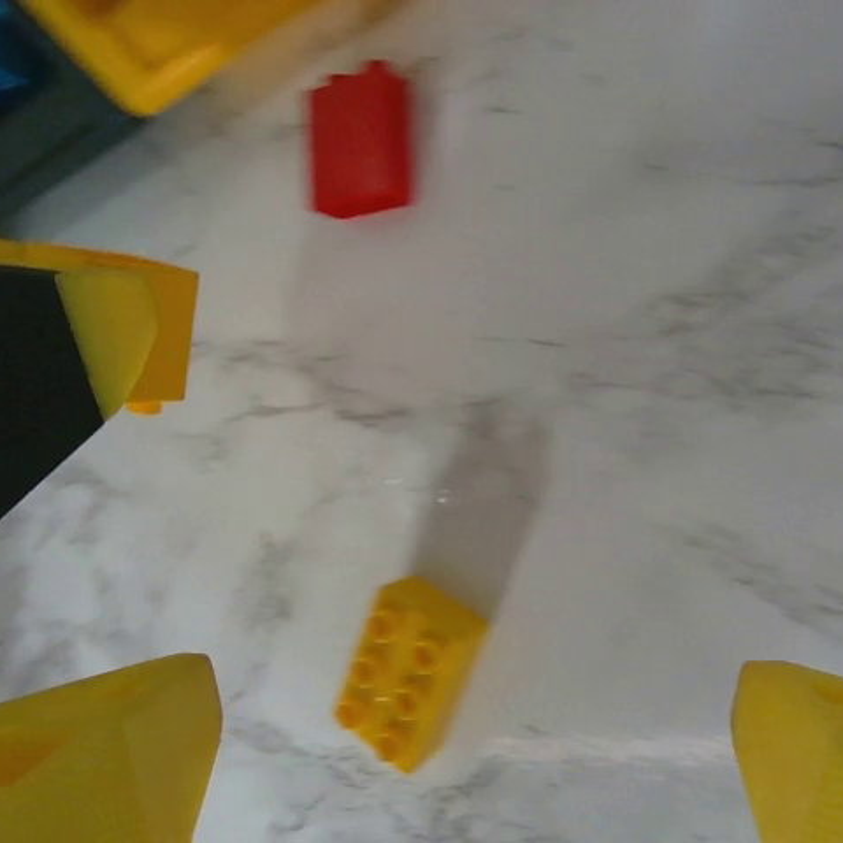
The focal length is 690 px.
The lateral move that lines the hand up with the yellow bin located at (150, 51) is 105 mm to the left.
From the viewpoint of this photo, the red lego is 206 mm away.
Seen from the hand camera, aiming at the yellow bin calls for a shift up.
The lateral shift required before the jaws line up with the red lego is 35 mm to the left.
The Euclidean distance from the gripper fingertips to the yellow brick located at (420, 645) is 106 mm.
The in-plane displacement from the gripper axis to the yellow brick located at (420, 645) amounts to 16 mm to the left and 65 mm down.
